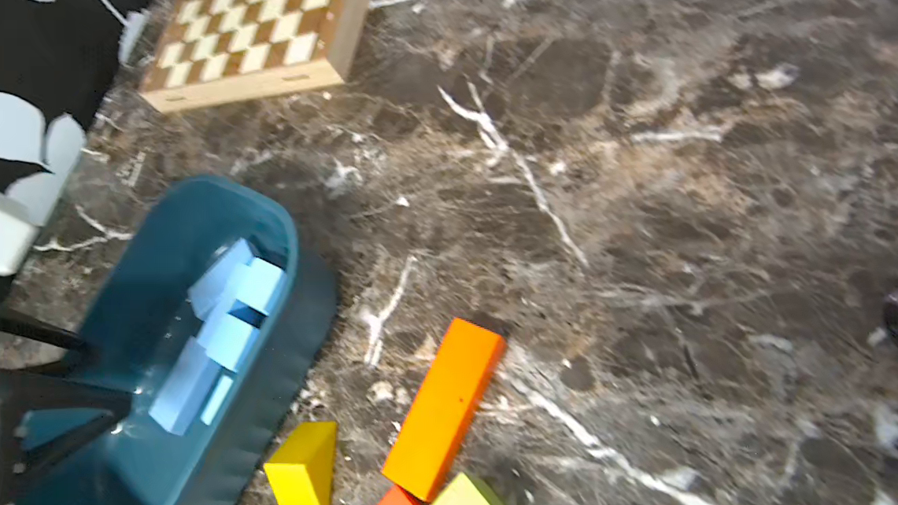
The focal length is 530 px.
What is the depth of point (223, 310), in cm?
35.8
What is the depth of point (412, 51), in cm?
40.2
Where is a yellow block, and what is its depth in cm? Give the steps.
Pixel: (300, 469)
Edge pixels: (264, 470), (331, 476)
Size in the image = √((331 - 264)² + (476 - 470)²) = 67 px
Actual size ≈ 3.8 cm
Distance from the camera = focal length × actual size / size in the image = 530 × 3.8 / 67 = 30.1 cm
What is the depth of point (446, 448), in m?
0.270
